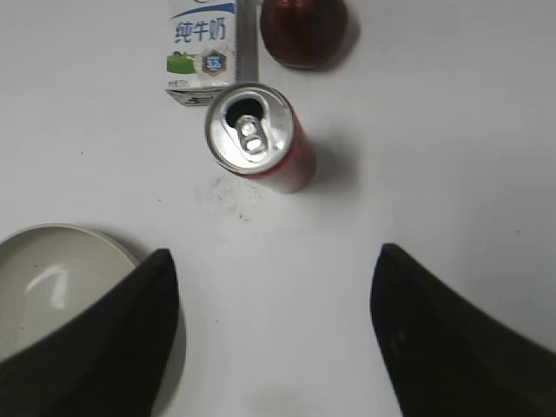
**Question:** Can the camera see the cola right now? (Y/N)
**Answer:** Y

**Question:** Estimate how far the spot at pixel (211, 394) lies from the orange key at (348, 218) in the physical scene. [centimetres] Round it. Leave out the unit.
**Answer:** Not visible

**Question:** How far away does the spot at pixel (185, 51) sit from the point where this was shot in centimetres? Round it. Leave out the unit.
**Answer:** 35

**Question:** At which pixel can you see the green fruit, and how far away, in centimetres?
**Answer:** No green fruit visible

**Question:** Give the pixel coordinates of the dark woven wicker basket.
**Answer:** Not found

